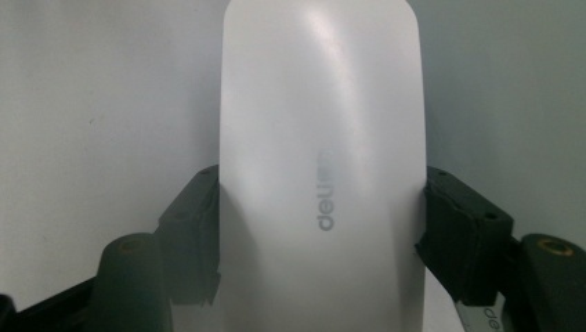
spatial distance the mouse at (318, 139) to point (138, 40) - 5.1 inches
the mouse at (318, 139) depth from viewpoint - 3.3 inches
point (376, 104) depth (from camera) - 3.4 inches
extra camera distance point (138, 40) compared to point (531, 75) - 2.1 inches
